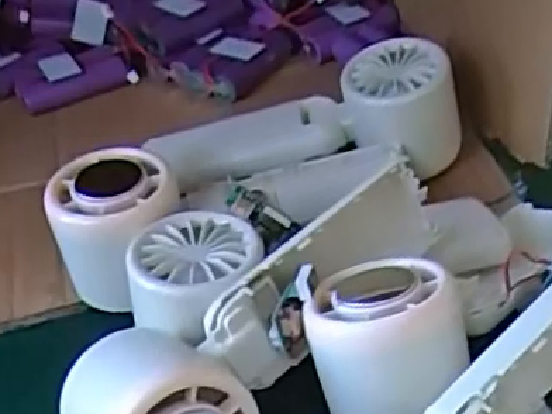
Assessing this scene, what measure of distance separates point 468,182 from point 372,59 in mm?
81

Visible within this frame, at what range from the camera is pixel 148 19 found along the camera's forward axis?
562mm

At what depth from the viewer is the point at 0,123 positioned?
0.518 metres

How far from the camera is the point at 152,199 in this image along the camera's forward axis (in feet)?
1.147

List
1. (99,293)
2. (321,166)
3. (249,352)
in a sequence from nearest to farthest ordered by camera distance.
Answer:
(249,352), (99,293), (321,166)

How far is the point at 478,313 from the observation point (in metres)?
0.313

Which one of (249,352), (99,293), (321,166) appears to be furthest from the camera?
(321,166)

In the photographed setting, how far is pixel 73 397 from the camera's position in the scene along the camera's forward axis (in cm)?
29.6

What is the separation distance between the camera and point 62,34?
568 mm

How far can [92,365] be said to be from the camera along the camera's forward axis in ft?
0.977

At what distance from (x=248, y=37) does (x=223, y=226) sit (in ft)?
0.734

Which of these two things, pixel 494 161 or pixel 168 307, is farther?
pixel 494 161

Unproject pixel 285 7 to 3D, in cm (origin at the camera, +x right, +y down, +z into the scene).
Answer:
(0.6, -13.0, 53.8)

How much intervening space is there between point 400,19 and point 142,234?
28.4 centimetres

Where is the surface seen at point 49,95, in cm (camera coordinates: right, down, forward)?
(-14.2, -7.0, 52.4)

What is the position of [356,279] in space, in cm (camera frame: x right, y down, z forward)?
(3.1, 2.8, 30.5)

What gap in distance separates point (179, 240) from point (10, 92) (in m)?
0.249

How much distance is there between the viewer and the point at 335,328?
27.6 cm

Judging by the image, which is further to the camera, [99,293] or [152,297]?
[99,293]

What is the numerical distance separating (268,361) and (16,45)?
340mm

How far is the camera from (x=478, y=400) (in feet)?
0.801

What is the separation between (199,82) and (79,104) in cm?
8.1
